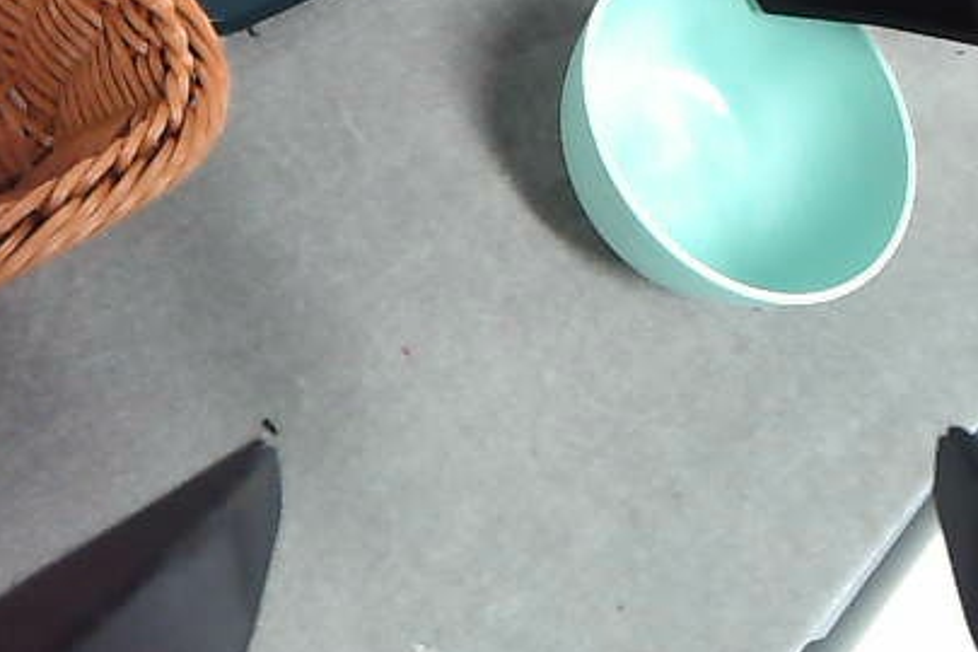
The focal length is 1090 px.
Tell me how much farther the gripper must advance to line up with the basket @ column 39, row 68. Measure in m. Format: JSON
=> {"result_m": 0.178}
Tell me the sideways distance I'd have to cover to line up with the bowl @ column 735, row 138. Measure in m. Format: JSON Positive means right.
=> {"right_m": 0.044}
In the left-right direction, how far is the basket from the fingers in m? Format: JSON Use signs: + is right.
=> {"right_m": -0.151}
